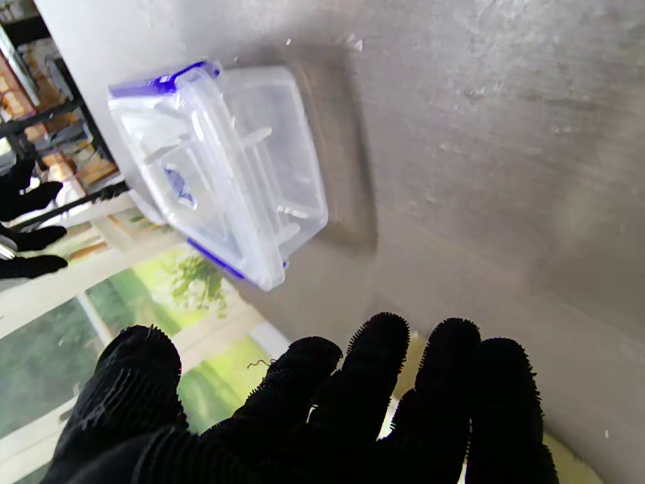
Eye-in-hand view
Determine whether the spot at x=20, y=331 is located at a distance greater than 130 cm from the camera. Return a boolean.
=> false
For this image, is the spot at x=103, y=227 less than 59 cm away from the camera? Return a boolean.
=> false
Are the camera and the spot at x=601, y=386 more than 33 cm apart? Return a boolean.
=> false
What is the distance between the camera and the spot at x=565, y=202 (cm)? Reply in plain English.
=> The image puts the spot at x=565, y=202 at a depth of 15.1 cm.
